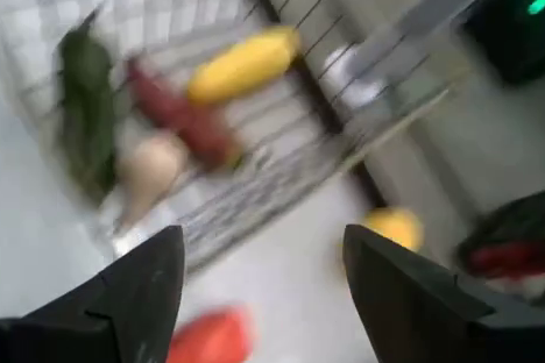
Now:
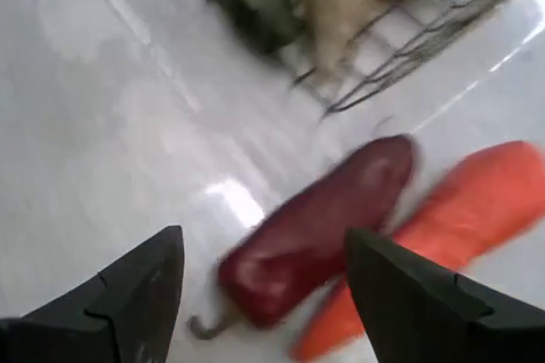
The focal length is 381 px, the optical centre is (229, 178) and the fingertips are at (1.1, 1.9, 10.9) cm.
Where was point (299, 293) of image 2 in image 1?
out of view
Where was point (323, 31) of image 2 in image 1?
[134, 196]
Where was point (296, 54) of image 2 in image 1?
[112, 201]
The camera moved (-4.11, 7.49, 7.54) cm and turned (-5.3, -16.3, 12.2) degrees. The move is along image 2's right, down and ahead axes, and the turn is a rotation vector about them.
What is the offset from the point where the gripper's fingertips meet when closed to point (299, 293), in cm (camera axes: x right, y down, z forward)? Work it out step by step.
Same point in image 1: out of view, so can't triangulate
Estimated depth ~ 16.6 cm
Right of the camera = (x - centre x) * depth / focal length = (299 - 229) * 16.6 / 381 = 3.0 cm
Down from the camera = (y - centre y) * depth / focal length = (293 - 178) * 16.6 / 381 = 5.0 cm
Offset = (right, down, depth) - fingertips = (3.0, 5.0, 16.6) - (1.1, 1.9, 10.9) = (1.9, 3.1, 5.7) cm
If I closed now, would that point be between the fingertips? no
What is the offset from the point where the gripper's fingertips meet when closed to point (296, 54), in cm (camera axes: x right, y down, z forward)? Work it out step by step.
Same point in image 1: (112, 201)
Lens distortion: small
Without the rotation = (112, 201) rotated by (5.3, 16.3, -12.2) degrees = (227, 177)
Disparity in y = 177 - 54 = 123 px
Pixels from centre = 177 - 178 = -1 px
Depth = (focal length * move down - pixels from centre * move ahead) / disparity = (381 * 7.49 - (-1) * 7.54) / 123 = (2853.69 - (-7.54)) / 123 = 2861.23 / 123 = 23.3 cm
Right of the camera = (x - centre x) * depth / focal length = (296 - 229) * 23.3 / 381 = 4.1 cm
Down from the camera = (y - centre y) * depth / focal length = (54 - 178) * 23.3 / 381 = -7.6 cm
Offset = (right, down, depth) - fingertips = (4.1, -7.6, 23.3) - (1.1, 1.9, 10.9) = (3.0, -9.5, 12.4) cm
If I closed now, would that point be between the fingertips? no
